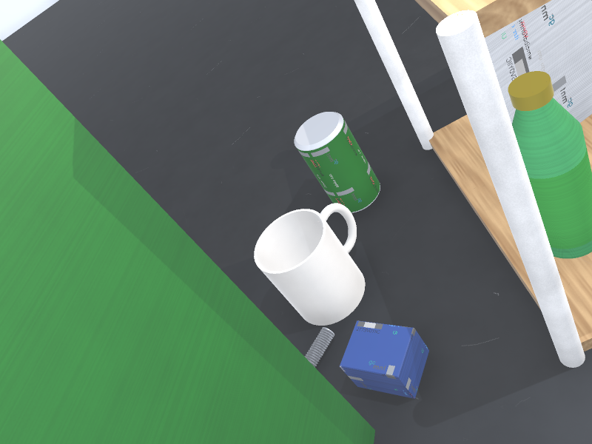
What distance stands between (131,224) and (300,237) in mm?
356

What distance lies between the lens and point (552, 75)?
55.6cm

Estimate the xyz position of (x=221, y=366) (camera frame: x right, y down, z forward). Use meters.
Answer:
(-0.045, 0.088, 0.335)

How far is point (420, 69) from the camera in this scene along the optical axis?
2.807 feet

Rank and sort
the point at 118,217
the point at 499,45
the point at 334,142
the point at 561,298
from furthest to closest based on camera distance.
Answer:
1. the point at 334,142
2. the point at 499,45
3. the point at 561,298
4. the point at 118,217

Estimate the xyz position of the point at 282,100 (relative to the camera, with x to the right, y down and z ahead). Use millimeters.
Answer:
(-25, -223, 1011)

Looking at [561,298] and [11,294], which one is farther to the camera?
[561,298]

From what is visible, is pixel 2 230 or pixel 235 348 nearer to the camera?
pixel 2 230

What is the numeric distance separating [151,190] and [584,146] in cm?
77.7

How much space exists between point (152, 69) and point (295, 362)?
1252mm

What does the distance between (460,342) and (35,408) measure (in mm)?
395

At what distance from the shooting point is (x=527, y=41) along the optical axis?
0.523 meters

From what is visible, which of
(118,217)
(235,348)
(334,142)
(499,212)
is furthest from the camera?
(334,142)

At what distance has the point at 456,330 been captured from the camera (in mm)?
532

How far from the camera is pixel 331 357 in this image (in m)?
0.582

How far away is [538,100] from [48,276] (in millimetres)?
347

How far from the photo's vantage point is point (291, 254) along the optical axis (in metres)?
0.643

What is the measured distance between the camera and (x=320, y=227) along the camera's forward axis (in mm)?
612

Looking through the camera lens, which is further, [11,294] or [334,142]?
[334,142]

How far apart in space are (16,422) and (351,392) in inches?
14.70

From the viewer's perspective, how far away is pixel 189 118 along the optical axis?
3.804 ft

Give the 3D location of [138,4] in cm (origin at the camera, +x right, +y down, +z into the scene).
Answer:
(-58.8, -81.5, 206.1)

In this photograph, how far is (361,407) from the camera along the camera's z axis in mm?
527
